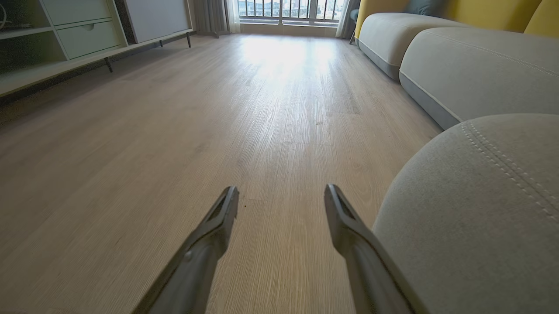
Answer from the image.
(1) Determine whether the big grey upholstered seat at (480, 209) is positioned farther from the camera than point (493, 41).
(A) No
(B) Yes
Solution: (A)
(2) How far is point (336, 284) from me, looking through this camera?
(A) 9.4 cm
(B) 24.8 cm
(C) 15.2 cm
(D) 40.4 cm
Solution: (D)
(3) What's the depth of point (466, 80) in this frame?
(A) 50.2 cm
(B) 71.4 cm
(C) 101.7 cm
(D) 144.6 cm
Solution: (B)
